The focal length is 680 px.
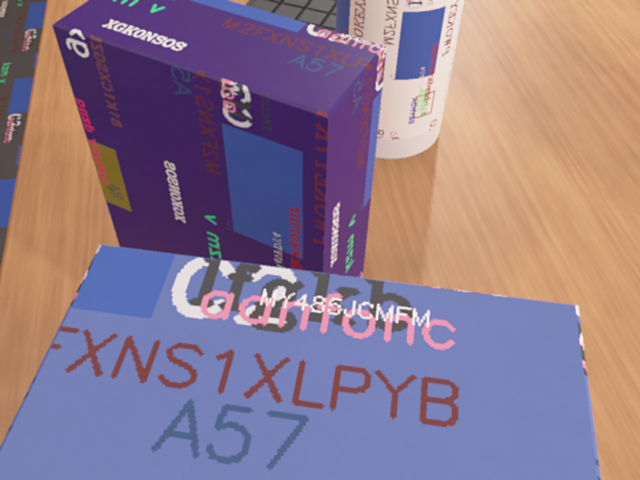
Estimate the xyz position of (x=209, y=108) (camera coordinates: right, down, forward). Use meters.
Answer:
(-0.032, -0.038, 0.197)

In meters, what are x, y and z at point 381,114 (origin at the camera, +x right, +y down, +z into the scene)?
(0.035, -0.071, 0.384)

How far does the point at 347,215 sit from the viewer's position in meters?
0.23

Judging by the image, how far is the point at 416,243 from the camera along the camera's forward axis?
36.3 cm

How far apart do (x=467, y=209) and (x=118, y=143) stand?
0.700 feet

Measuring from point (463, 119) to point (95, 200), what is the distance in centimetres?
23.2

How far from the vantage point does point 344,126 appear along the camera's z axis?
192 mm

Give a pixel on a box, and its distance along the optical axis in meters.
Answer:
[228, 129], 0.200 meters

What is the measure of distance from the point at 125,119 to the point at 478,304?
14.4 cm

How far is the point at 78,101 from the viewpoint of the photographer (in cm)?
22.6

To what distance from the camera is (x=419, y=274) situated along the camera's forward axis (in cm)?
34.8

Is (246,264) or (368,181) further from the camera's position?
(368,181)

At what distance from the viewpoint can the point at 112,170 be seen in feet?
0.80

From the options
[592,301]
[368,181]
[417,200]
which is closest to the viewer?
[368,181]

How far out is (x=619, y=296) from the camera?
0.34 m

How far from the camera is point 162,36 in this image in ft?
0.66

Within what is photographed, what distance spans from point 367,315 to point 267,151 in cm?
9.1

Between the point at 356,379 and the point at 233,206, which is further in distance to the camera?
the point at 233,206
